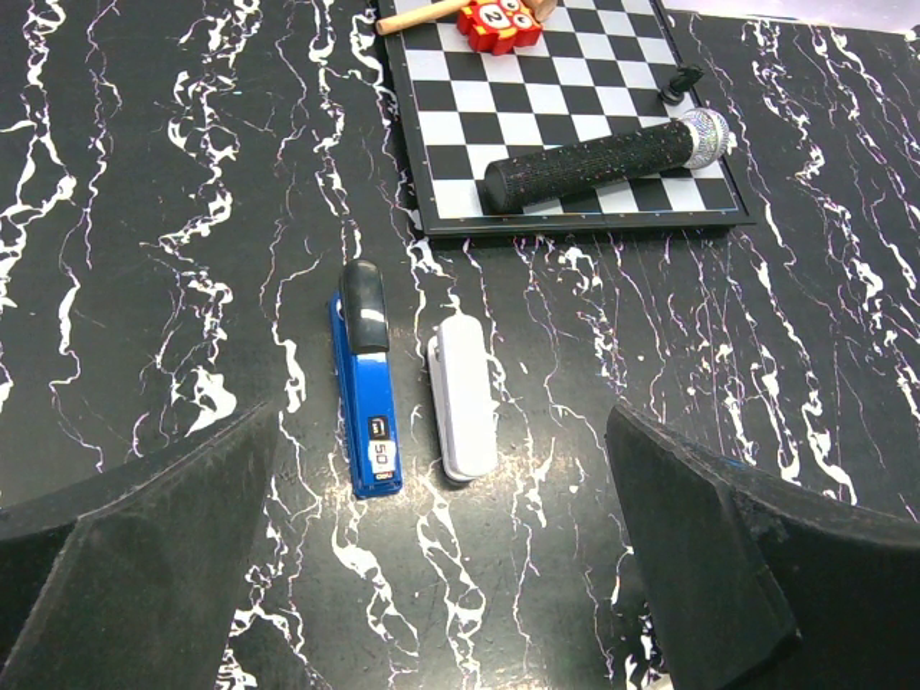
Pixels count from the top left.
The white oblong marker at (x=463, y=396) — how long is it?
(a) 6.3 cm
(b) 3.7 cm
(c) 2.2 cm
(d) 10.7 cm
(d) 10.7 cm
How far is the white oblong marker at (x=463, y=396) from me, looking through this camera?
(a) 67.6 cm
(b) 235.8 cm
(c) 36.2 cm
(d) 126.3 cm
(c) 36.2 cm
